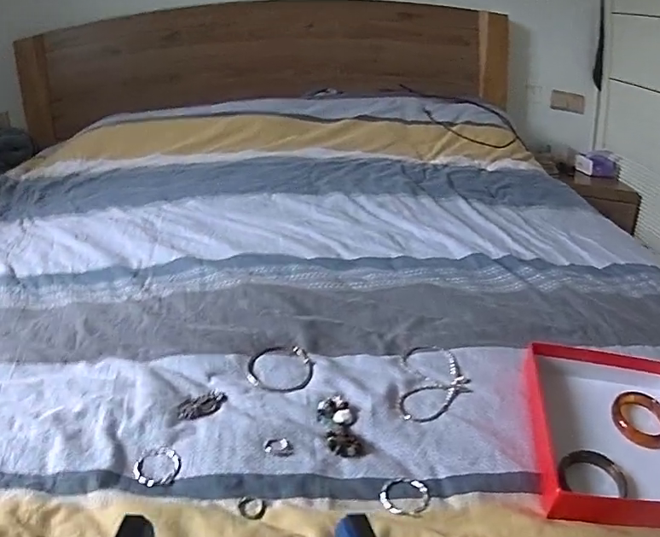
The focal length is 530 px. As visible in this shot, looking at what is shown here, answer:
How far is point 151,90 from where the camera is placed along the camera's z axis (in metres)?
1.803

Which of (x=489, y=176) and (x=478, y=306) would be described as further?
(x=489, y=176)

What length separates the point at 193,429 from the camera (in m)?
0.452

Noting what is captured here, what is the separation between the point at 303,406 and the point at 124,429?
0.570 feet

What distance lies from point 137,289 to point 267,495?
42.1 cm

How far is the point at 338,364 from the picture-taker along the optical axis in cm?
55.6

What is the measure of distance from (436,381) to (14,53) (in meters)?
1.986

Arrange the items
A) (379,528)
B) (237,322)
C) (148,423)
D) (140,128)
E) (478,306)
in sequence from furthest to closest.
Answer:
1. (140,128)
2. (478,306)
3. (237,322)
4. (148,423)
5. (379,528)

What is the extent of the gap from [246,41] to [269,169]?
2.567 feet

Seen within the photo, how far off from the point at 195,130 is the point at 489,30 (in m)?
1.179

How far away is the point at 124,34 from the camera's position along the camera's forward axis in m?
1.720

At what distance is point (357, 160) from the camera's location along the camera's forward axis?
4.620 ft

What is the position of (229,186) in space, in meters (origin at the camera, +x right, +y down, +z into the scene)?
(-0.220, -0.189, 1.165)

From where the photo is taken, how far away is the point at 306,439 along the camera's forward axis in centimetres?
45.1

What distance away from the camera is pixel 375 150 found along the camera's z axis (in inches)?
59.84

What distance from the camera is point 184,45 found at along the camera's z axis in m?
1.763

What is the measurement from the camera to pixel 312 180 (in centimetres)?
121.6

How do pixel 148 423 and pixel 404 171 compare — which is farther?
pixel 404 171

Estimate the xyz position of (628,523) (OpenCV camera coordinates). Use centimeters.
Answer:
(26.7, 19.5, 35.9)

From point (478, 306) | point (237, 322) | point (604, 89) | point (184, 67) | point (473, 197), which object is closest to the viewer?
point (237, 322)

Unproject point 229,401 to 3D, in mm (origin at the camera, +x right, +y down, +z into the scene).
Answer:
(-98, 130, 494)

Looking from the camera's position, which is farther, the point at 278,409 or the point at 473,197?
the point at 473,197

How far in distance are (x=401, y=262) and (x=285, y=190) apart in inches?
16.62
